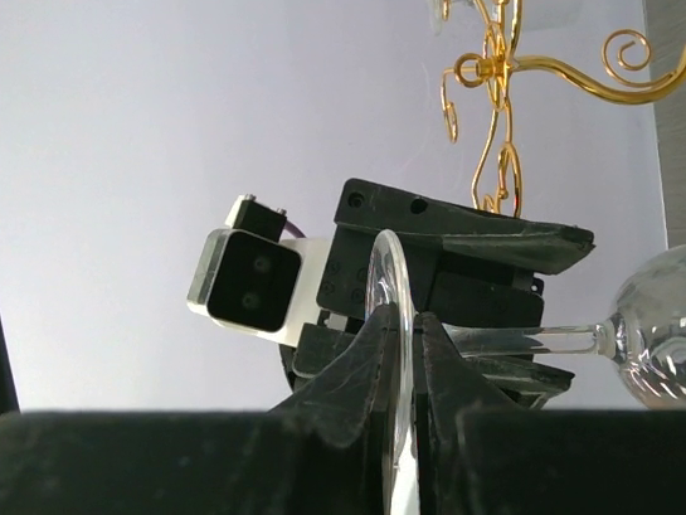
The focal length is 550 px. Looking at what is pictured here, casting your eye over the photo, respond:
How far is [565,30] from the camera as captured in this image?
76.0 cm

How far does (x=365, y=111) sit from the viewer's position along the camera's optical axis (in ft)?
2.534

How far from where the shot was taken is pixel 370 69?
2.522 ft

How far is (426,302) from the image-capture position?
0.233 metres

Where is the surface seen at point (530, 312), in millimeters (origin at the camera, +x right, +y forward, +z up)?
(82, 230, -24)

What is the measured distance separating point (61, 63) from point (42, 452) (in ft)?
2.838

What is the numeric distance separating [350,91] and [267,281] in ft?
1.856

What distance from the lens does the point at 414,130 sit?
0.772 m

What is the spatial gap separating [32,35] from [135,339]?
0.425 meters

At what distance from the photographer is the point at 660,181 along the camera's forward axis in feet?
2.316

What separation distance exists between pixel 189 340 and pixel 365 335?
716 millimetres

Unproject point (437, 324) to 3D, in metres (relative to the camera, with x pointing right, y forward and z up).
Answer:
(0.022, 0.126, -0.016)

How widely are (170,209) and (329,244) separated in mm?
575

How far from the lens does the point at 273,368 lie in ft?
2.602

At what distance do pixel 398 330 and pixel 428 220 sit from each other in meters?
0.102

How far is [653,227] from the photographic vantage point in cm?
73.5

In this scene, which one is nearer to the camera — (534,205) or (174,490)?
(174,490)

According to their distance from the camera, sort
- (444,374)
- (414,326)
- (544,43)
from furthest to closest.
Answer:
1. (544,43)
2. (414,326)
3. (444,374)

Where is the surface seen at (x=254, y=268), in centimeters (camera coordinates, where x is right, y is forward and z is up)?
(-4.0, 26.0, -0.5)

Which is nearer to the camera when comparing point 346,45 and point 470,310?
point 470,310

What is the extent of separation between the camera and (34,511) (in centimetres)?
3.3

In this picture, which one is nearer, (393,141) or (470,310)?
(470,310)

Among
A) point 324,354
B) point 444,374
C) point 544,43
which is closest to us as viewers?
point 444,374
